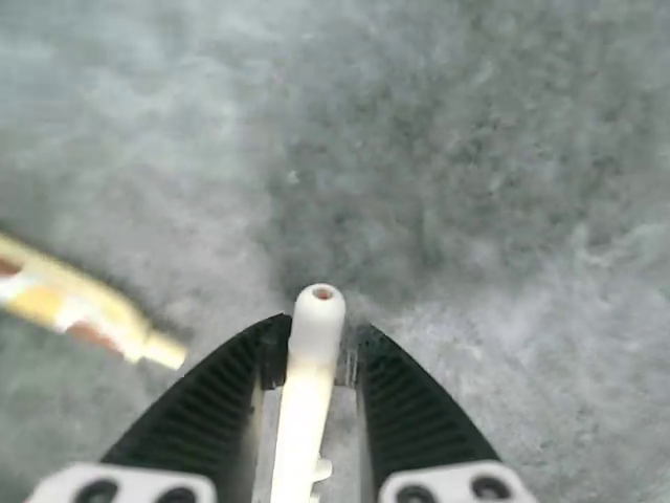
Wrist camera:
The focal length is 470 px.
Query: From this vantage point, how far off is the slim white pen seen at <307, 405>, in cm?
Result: About 12 centimeters from the camera.
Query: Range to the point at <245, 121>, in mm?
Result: I'd say 110 millimeters.
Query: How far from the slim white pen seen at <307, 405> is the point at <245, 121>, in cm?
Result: That's roughly 7 centimeters.
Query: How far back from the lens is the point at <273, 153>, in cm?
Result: I'd estimate 11 centimeters.
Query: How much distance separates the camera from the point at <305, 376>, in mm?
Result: Roughly 116 millimeters.
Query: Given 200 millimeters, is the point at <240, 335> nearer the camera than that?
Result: Yes
